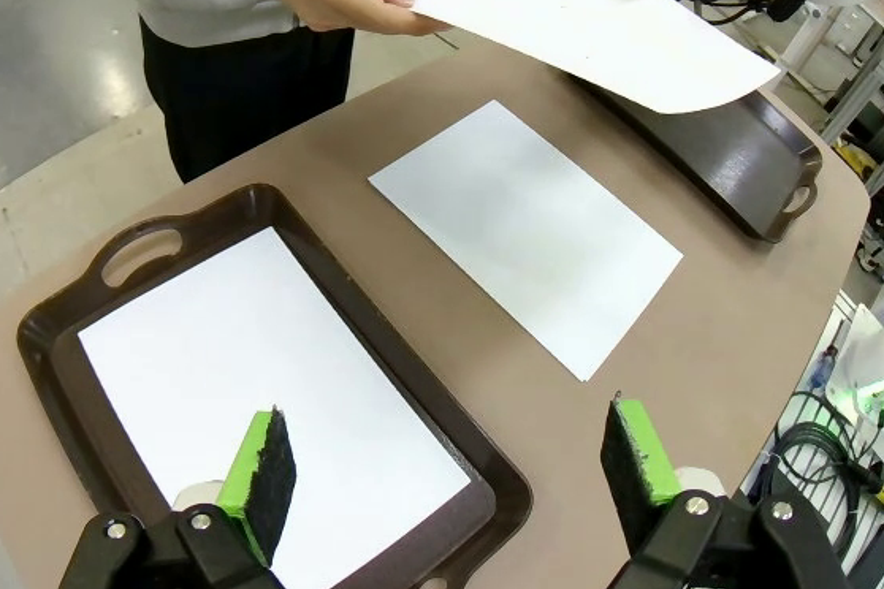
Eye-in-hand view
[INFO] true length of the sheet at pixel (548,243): 30 centimetres
